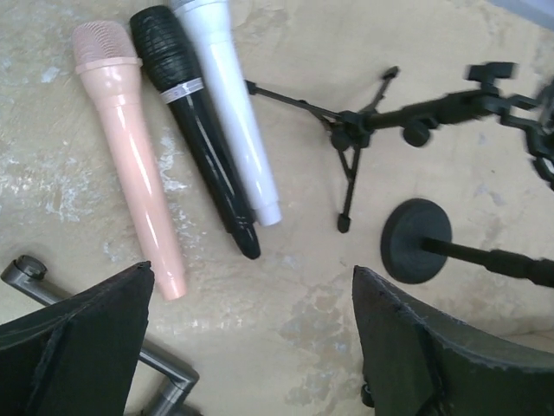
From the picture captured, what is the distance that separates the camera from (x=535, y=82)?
556mm

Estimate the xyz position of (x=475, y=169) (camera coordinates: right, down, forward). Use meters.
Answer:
(0.277, -0.054, 0.519)

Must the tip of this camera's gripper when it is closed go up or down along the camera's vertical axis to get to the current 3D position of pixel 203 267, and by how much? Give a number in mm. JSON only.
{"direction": "down", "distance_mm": 33}

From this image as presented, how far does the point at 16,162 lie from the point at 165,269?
0.148 meters

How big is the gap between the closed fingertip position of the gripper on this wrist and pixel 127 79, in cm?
21.6

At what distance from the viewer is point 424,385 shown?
80 millimetres

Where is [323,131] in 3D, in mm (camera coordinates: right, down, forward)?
(51, -84, 411)

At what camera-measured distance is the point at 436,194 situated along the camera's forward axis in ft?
1.612

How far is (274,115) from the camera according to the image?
1.263 feet

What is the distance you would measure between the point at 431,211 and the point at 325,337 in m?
0.205

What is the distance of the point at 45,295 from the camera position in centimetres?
29.0

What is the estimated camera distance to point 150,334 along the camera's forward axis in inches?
13.86

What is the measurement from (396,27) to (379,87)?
7.6 centimetres

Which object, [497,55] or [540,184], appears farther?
[540,184]

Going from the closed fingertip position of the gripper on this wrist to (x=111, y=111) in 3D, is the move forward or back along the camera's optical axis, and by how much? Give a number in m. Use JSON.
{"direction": "forward", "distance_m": 0.140}

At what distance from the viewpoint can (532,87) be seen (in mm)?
555

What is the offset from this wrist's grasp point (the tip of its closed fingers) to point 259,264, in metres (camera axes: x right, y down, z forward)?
(-0.009, 0.034, 0.245)

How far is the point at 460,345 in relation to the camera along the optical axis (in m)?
0.074

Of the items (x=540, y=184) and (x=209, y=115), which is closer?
(x=209, y=115)

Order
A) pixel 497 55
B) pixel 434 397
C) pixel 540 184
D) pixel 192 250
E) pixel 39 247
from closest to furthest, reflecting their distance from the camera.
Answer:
pixel 434 397
pixel 39 247
pixel 192 250
pixel 497 55
pixel 540 184

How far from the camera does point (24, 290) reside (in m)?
0.283

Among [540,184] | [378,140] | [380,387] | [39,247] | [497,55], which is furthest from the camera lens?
[540,184]

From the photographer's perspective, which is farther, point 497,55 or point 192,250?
point 497,55

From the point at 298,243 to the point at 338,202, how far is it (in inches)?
2.67

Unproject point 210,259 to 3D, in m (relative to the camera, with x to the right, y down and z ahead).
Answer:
(-0.066, 0.051, 0.370)

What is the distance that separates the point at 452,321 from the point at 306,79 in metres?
0.345

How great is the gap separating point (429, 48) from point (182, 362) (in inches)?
18.19
